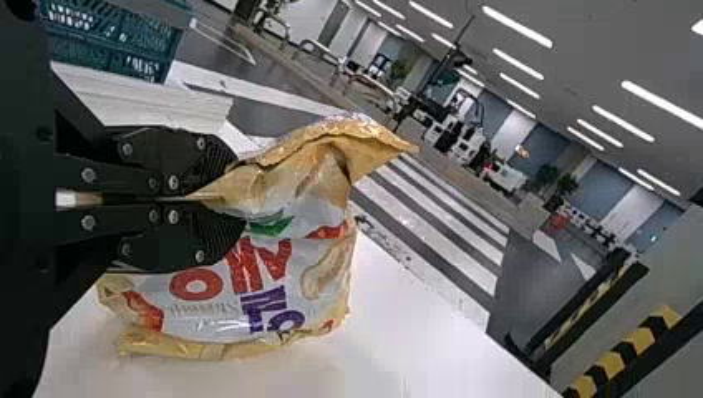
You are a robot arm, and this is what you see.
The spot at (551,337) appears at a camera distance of 8 feet.
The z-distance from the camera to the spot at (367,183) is 12 feet.
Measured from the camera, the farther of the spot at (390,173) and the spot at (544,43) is the spot at (544,43).
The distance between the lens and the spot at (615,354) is 6 feet.
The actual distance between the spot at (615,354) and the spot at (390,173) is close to 10 feet.
